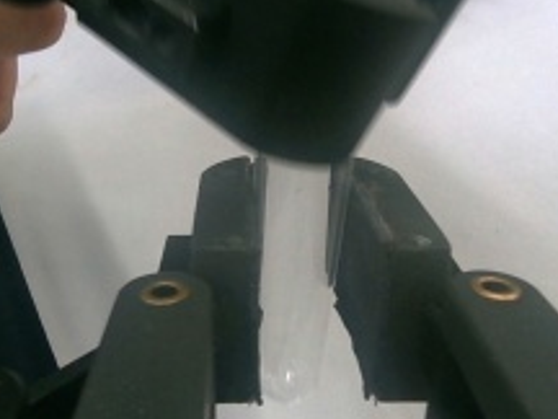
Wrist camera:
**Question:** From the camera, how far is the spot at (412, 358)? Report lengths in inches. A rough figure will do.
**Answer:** about 3 in

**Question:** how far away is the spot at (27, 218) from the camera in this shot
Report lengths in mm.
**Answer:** about 224 mm

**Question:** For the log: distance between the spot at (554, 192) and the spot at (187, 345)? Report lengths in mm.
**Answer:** about 188 mm

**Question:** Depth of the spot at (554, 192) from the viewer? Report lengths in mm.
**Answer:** about 212 mm

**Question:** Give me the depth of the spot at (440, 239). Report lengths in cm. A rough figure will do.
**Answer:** about 8 cm

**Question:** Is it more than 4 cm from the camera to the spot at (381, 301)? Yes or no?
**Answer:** yes

